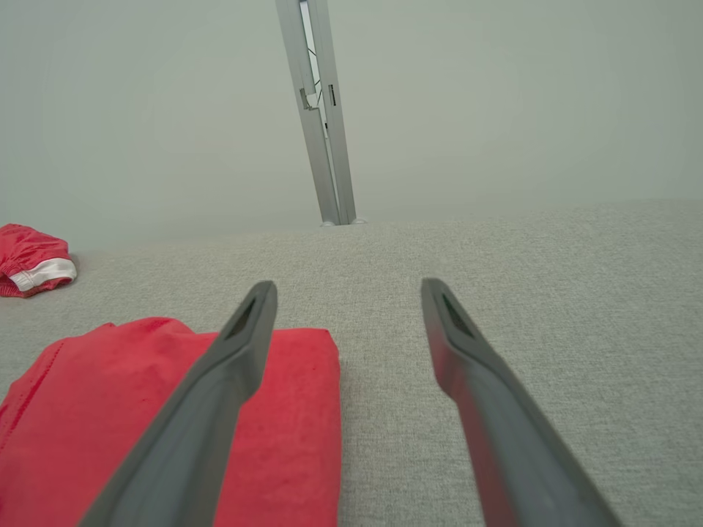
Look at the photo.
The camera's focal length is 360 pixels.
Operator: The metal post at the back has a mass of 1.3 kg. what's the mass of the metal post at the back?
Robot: The metal post's mass is 1.3 kg.
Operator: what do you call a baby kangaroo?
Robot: a joey
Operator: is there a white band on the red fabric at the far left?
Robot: yes, a white band
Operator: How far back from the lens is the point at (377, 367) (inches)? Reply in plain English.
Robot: In this image, the depth of the point at (377, 367) is roughly 9.5 inches.
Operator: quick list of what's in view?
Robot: two red fabric items, grey surface, pale wall, metal post, gripper fingers
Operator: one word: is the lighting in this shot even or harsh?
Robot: Even
